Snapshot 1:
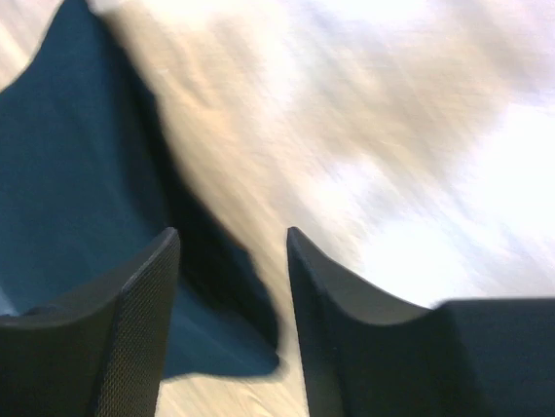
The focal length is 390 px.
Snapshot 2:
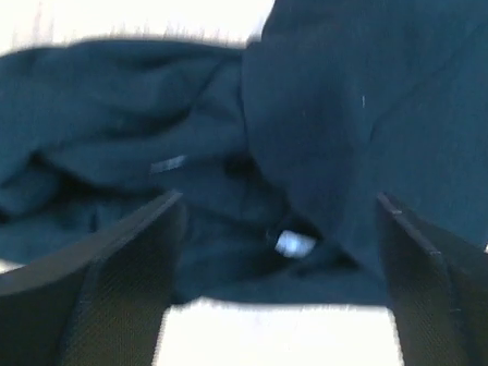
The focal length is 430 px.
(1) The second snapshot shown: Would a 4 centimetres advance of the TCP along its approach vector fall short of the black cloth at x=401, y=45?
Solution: Yes
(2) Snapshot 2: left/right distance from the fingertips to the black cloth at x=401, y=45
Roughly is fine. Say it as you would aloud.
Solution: Right six centimetres
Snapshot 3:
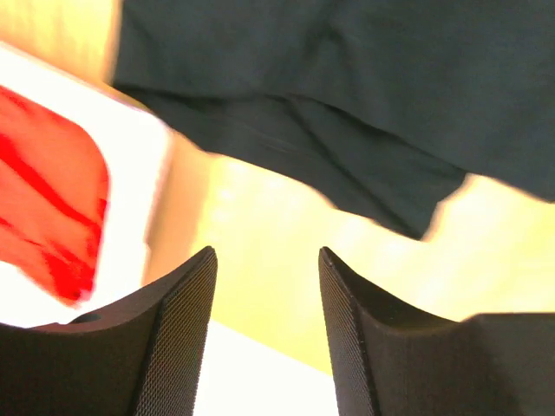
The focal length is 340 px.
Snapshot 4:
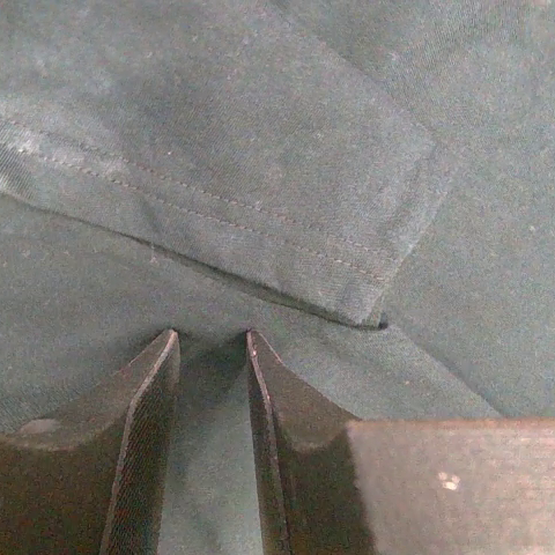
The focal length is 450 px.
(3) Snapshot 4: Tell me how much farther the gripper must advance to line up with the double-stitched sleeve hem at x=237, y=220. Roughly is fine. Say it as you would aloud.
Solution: Two centimetres
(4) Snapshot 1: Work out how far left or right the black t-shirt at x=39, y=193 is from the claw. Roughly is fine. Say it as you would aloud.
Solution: Left fifteen centimetres
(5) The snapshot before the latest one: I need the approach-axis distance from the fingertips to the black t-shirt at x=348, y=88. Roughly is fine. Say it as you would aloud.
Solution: Eleven centimetres
